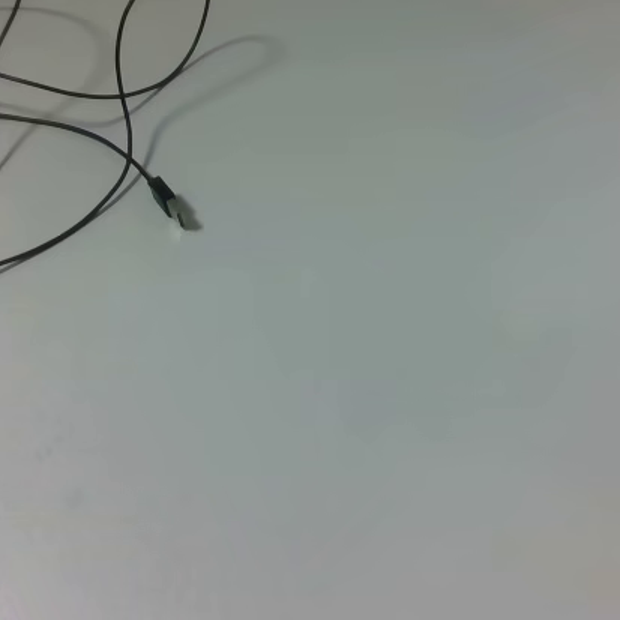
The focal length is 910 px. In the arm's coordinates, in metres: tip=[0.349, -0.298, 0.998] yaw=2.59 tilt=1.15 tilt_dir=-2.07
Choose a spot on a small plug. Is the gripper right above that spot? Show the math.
Small plug: at (161, 191)
Where the gripper would land: below the picture
Offset right in the picture ≈ -0.092 m
Offset up in the picture ≈ 0.299 m
Picture right, in the arm's axes = (cos(yaw), sin(yaw)) = (cos(2.59), sin(2.59)) = (-0.852, 0.524)
Picture up, in the arm's axes = (-sin(yaw), cos(yaw)) = (-0.524, -0.852)
Move = offset right × picture right + offset up × picture up = -0.092 × (-0.852, 0.524) + 0.299 × (-0.524, -0.852) = (-0.078, -0.303) m
Target = tip + move = (0.349, -0.298) + (-0.078, -0.303) = (0.271, -0.601) m
Distance to move = √((-0.078)² + (-0.303)²) = 0.313 m
Lined up (within 0.02 m)? 0.313 ≥ 0.02, so no
